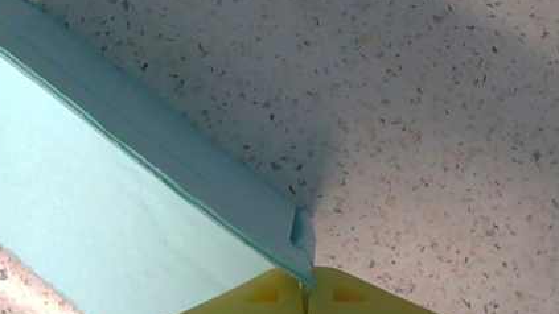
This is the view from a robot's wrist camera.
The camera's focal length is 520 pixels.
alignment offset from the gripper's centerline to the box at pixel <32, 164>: Left: 2.5 in / up: 0.3 in.
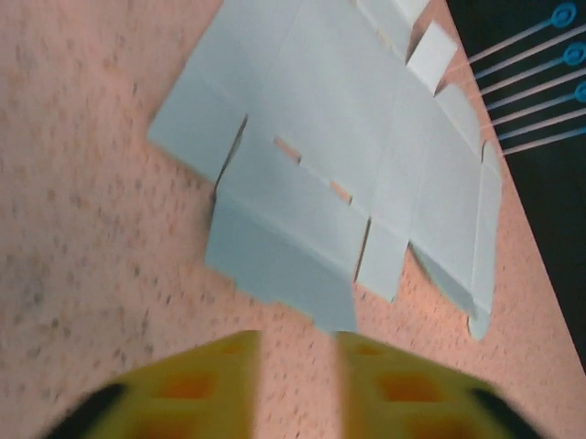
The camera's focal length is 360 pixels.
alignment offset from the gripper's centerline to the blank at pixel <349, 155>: Right: 1.2 in / up: 0.2 in.
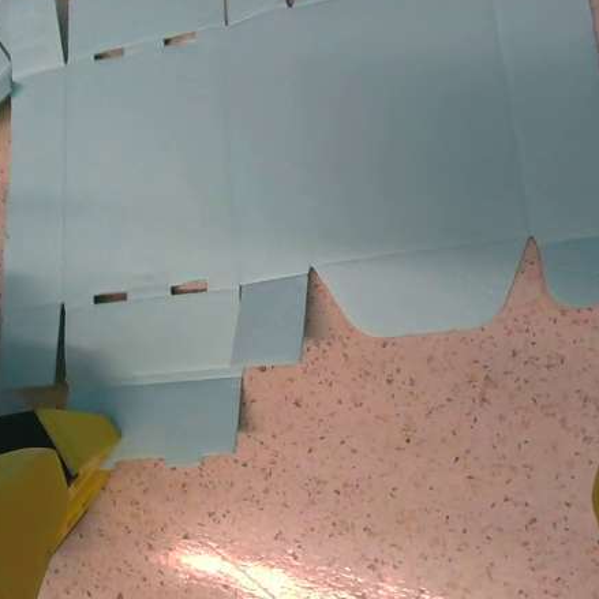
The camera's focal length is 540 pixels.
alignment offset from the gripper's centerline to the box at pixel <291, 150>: Left: 0.7 in / up: 0.3 in.
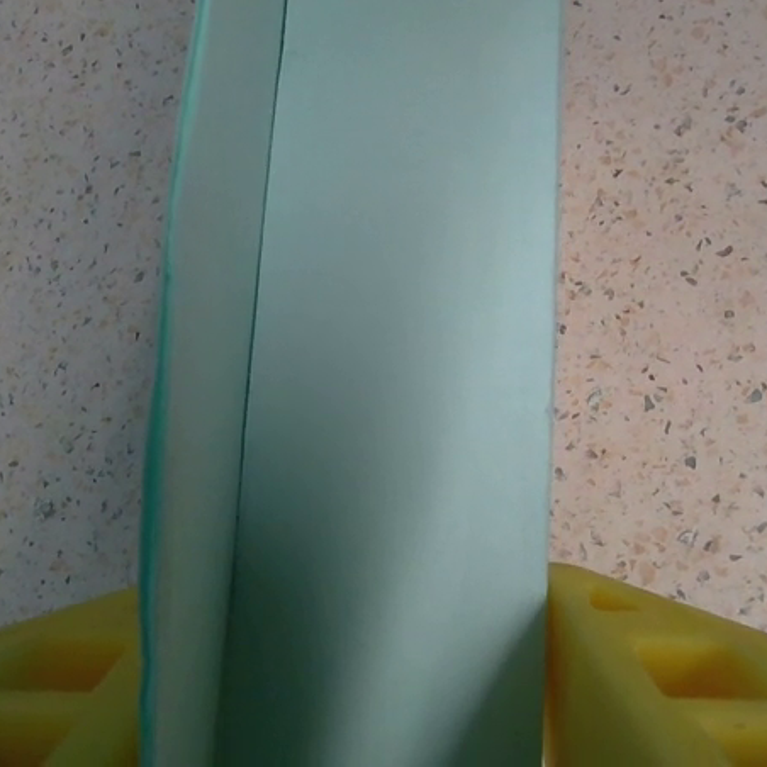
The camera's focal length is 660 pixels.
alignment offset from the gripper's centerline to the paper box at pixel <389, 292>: Right: 0.0 in / up: 1.7 in.
